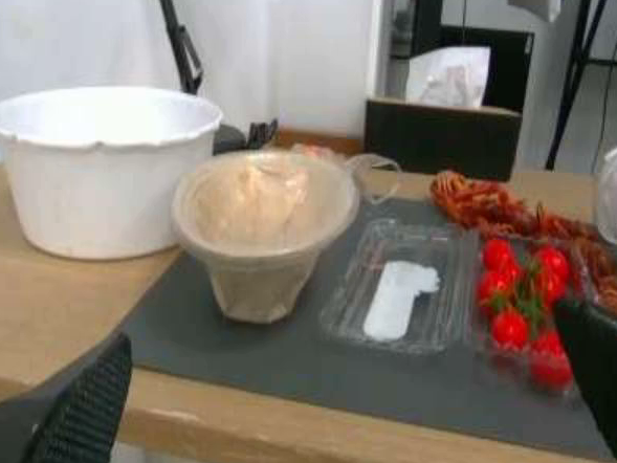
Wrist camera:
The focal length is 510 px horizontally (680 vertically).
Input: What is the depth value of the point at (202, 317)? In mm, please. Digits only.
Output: 417
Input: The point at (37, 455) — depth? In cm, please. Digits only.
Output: 7.7
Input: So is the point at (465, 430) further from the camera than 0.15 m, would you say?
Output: Yes.
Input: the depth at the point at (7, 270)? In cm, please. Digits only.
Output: 46.5
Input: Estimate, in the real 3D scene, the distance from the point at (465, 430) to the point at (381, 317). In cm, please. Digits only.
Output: 11.3
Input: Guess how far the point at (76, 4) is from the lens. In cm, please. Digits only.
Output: 95.1
